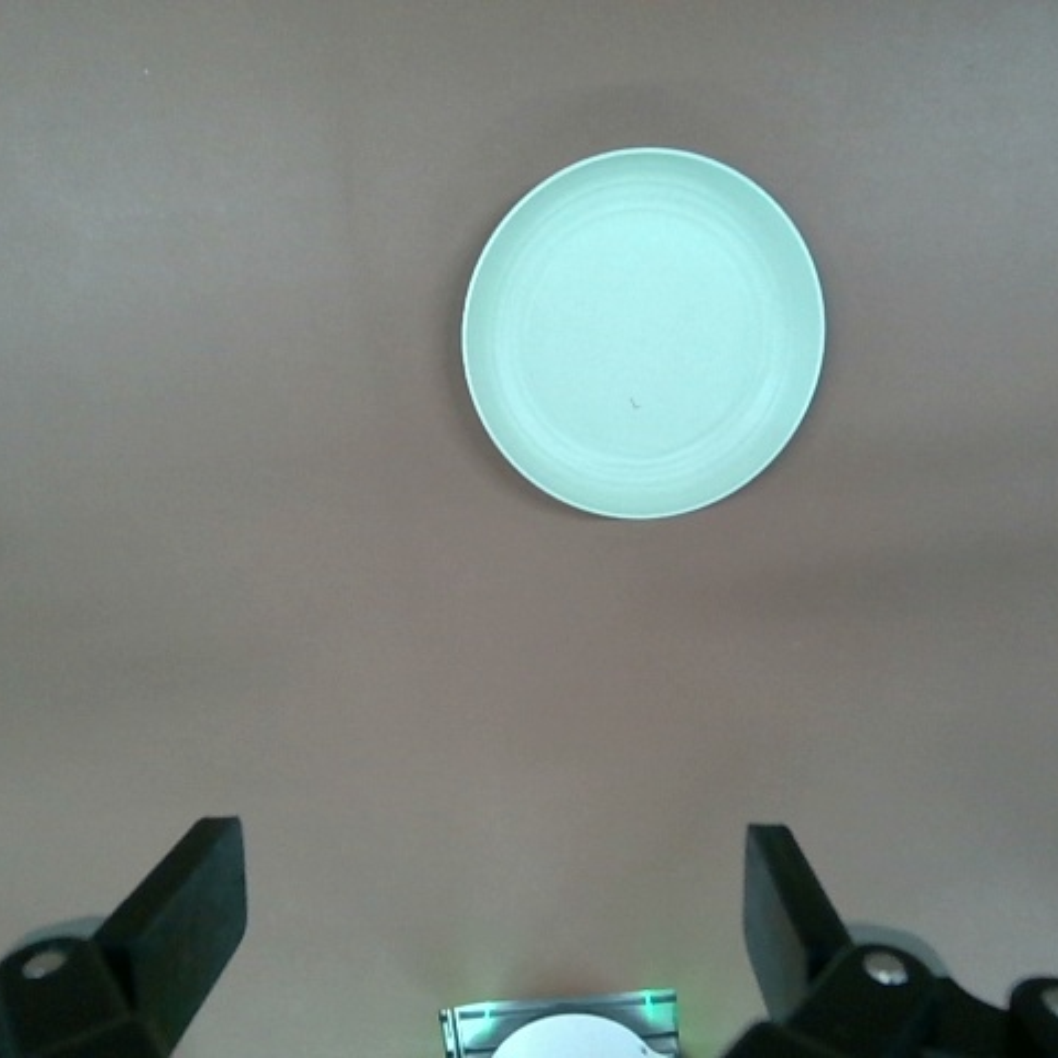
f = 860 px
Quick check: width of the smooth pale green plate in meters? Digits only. 0.22
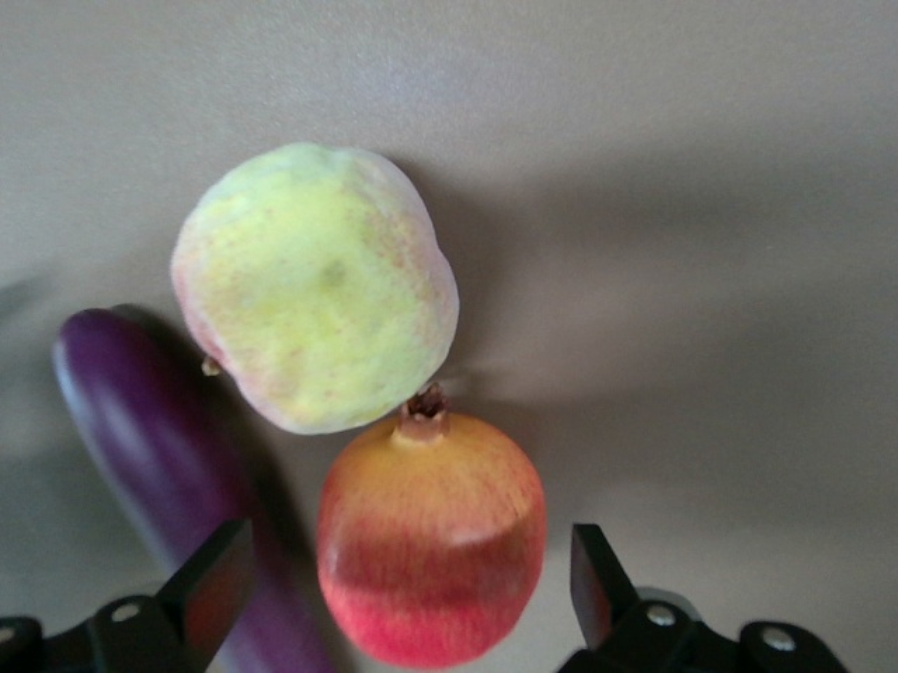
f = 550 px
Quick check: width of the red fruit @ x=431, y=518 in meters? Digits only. 0.07
